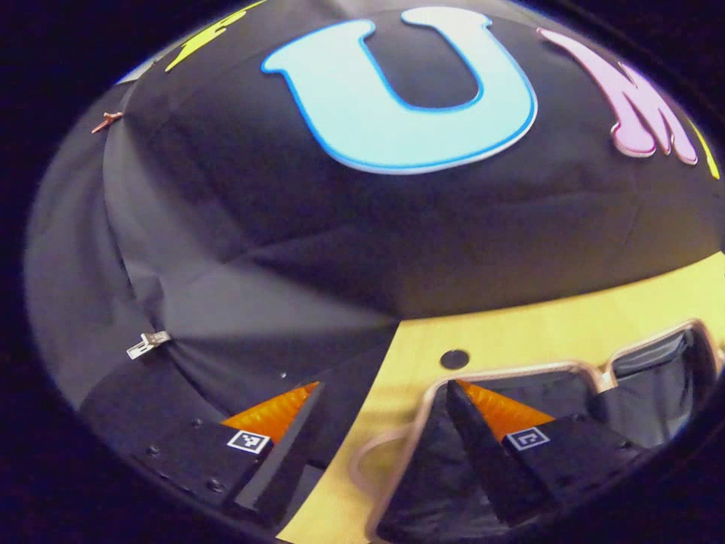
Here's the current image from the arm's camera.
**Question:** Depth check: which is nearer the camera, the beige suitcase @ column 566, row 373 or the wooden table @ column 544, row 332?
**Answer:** It's the beige suitcase.

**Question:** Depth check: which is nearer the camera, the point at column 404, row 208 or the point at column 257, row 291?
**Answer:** It's the point at column 404, row 208.

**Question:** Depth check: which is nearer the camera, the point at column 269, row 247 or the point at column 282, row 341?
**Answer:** It's the point at column 269, row 247.

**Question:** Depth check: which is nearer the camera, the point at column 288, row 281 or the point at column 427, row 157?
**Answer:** It's the point at column 427, row 157.

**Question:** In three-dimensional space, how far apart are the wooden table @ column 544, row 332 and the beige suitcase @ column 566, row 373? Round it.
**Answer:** Around 0.15 m, point to point.

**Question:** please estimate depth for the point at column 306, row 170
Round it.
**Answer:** Maybe 0.28 m.

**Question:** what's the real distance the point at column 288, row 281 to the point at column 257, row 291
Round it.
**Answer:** Around 0.07 m, point to point.

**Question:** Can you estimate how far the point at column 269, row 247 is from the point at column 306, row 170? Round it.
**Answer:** It comes to 0.17 m.

